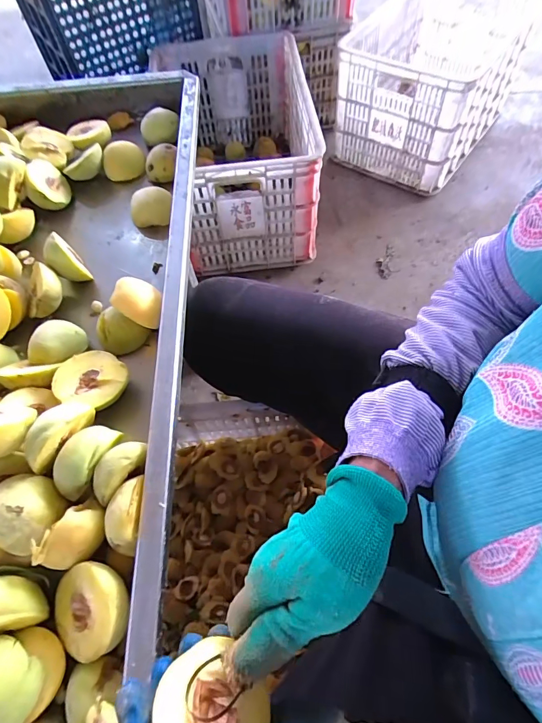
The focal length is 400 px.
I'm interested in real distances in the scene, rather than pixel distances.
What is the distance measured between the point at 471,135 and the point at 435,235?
31.2 cm

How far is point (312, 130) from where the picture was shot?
79.6 centimetres

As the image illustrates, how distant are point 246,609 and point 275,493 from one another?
361 mm

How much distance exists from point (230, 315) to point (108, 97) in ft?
1.48

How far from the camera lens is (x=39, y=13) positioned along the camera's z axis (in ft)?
2.84

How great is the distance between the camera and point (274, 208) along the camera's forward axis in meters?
0.84

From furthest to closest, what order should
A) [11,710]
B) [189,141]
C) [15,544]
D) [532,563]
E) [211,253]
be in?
[211,253], [189,141], [15,544], [11,710], [532,563]

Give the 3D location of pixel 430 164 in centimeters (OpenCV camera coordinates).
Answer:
(39.5, -48.7, 99.6)

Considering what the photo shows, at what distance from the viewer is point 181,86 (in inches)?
24.00

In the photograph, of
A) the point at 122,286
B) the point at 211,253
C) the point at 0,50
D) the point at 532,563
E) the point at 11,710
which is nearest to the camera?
the point at 532,563

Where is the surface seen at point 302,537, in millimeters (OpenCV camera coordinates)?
(18, 103, 235)

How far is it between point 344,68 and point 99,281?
791 millimetres

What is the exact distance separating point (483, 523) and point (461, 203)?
102.2cm

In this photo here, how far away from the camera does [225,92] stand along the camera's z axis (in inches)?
39.69

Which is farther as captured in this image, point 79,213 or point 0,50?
point 0,50

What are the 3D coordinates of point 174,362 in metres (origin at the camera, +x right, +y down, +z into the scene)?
(-0.093, 0.001, 0.388)

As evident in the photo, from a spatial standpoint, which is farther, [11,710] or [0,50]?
[0,50]

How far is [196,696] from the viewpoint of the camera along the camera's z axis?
0.738ft

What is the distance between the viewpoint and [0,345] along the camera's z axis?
443 millimetres

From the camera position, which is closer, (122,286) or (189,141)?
(122,286)

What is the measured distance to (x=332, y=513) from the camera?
0.782 ft

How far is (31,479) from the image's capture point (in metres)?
0.34

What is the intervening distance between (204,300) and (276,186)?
45.4cm
